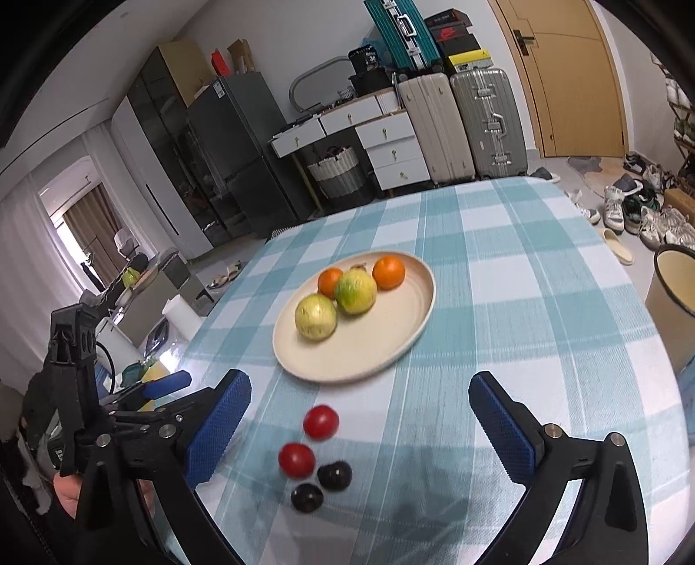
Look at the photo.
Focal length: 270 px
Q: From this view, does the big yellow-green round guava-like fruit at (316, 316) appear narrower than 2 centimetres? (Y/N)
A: N
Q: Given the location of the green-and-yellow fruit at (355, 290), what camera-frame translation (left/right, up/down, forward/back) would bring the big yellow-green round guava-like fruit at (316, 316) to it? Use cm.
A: right: 4.0 centimetres, then up: 2.7 centimetres, then forward: 0.8 centimetres
